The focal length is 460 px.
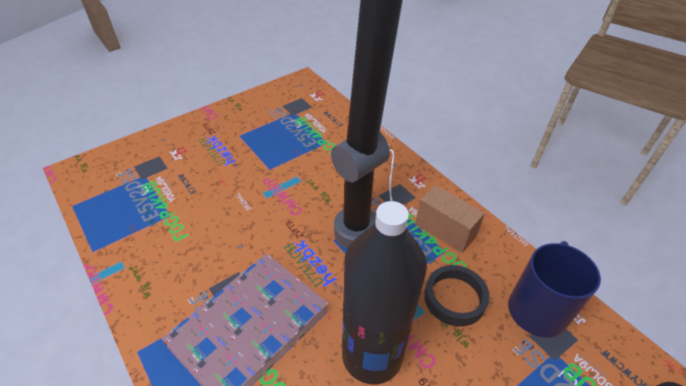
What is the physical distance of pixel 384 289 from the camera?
459 mm

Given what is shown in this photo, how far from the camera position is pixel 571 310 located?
0.62 metres

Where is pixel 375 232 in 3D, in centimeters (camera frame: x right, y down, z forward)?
(3.1, 3.9, 44.9)

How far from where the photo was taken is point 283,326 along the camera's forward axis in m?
0.66

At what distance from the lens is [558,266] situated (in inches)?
27.32

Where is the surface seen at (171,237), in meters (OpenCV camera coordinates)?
(-0.304, 0.079, 0.801)

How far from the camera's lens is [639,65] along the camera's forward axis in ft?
5.93

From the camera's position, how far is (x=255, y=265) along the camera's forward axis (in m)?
0.73

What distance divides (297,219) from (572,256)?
44.6 cm

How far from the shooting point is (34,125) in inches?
88.57

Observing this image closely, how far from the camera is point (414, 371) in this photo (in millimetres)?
644

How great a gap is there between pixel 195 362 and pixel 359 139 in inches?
14.98

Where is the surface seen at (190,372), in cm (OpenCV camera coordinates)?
(-21.6, 25.4, 63.4)

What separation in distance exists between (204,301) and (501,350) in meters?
0.46

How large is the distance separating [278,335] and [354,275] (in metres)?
0.24

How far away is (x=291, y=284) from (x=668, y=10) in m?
1.89

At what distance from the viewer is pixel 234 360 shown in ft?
2.05
